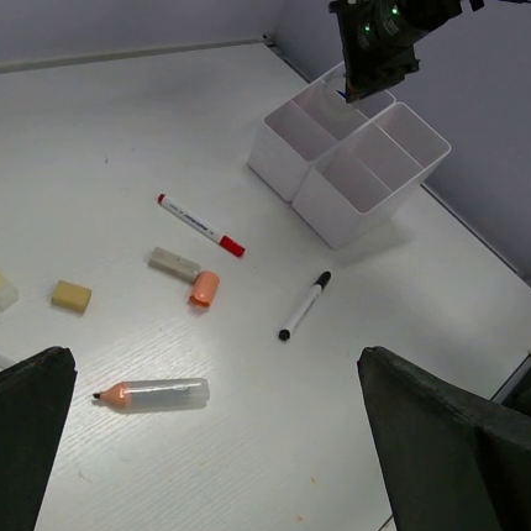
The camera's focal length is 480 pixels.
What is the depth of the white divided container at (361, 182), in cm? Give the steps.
Actual size ≈ 19.7 cm
Edge pixels: (314, 228), (422, 120)
Size in pixels = sqrt((422 - 314)^2 + (228 - 120)^2) = 153 px
Depth = focal length * actual size / size in pixels = 480 * 19.7 / 153 = 61.8 cm
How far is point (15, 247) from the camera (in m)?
0.479
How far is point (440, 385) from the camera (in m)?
0.106
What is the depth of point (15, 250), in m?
0.478
